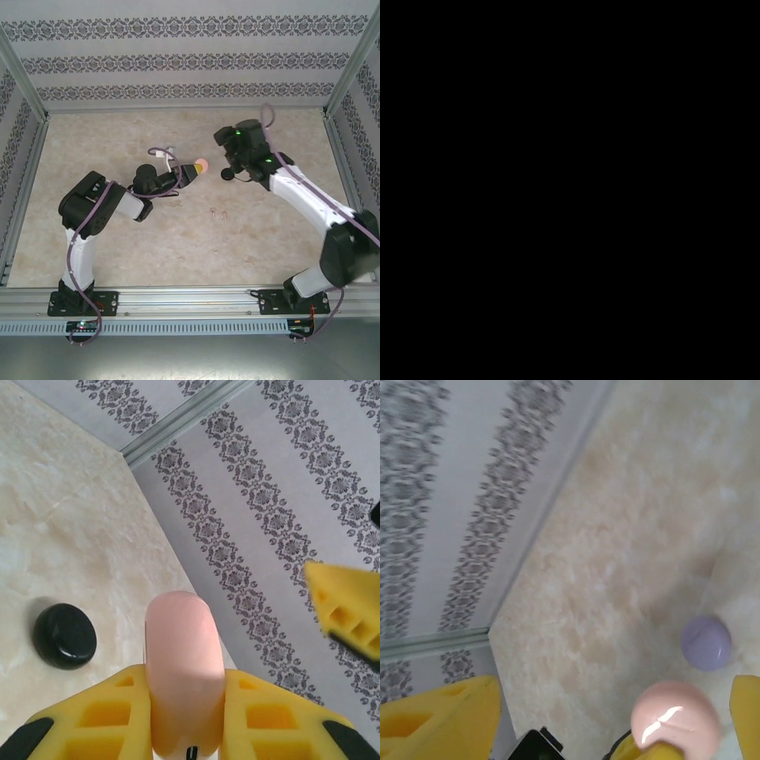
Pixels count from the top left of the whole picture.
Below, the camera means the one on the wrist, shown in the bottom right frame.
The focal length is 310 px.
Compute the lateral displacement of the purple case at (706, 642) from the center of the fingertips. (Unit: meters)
right: 0.083 m

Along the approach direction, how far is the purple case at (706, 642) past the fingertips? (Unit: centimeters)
15.3 cm

